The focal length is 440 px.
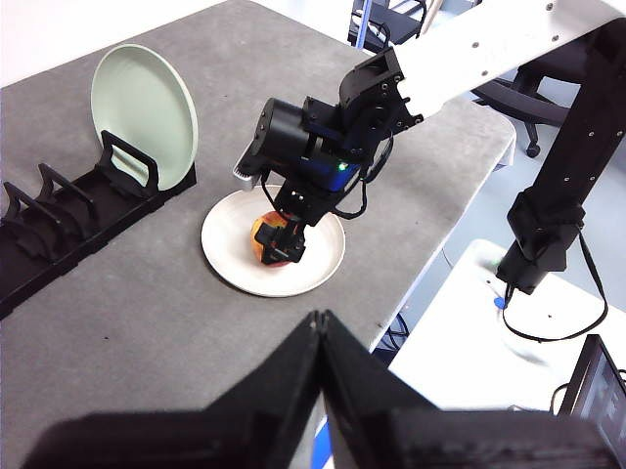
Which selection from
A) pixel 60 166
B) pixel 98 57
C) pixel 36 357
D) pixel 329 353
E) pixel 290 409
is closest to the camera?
pixel 290 409

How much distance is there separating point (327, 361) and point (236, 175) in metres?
0.401

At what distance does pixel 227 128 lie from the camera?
2.605 ft

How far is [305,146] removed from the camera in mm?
424

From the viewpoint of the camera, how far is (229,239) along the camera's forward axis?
62.4 cm

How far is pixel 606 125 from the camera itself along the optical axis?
1.489ft

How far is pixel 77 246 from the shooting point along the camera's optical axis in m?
0.566

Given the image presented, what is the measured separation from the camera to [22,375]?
478mm

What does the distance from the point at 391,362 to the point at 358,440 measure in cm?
50.2

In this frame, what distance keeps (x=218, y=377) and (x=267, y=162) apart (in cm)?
24.9

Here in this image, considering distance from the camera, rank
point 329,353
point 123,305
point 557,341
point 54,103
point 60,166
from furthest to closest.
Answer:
point 54,103 → point 60,166 → point 557,341 → point 123,305 → point 329,353

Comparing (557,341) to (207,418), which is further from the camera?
(557,341)

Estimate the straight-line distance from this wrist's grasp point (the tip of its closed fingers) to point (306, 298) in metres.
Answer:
0.461

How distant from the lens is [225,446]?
5.2 centimetres

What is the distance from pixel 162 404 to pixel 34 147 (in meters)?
0.478

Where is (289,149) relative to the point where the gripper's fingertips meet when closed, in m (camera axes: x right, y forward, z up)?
(-0.030, 0.293, 0.110)

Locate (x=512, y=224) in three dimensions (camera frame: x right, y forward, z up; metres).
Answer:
(0.258, 0.600, 0.015)

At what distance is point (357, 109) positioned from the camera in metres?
0.393

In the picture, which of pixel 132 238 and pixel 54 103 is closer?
pixel 132 238

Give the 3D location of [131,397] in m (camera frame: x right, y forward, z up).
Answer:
(-0.203, 0.480, -0.175)

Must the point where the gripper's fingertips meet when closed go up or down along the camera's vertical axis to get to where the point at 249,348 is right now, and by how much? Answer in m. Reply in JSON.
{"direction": "down", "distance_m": 0.109}

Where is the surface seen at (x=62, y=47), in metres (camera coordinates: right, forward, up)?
(-0.485, 0.837, 0.353)

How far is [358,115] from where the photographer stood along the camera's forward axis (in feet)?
1.301

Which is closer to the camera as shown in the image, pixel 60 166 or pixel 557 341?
pixel 557 341

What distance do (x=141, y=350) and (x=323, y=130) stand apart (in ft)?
1.074

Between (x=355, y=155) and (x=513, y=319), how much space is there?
34.9 centimetres

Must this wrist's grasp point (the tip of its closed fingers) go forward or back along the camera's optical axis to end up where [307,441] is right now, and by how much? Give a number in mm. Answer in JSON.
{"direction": "back", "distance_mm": 32}
